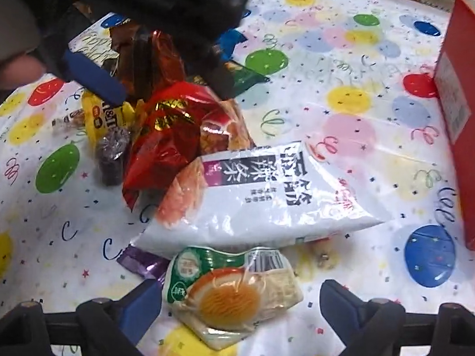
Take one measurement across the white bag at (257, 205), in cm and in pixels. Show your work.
Physical size ≈ 5.4 cm
Endpoints: (250, 150), (263, 246)
Size in pixels = √((263 - 250)² + (246 - 150)²) = 97 px
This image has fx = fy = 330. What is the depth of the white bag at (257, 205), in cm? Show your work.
Depth = focal length · physical size / size in pixels = 330 · 5.4 / 97 = 18.4 cm
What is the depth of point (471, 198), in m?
0.199
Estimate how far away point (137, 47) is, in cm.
23.1
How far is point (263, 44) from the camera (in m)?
0.346
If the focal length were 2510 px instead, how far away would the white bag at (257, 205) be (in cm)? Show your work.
Depth = focal length · physical size / size in pixels = 2510 · 5.4 / 97 = 139.7 cm
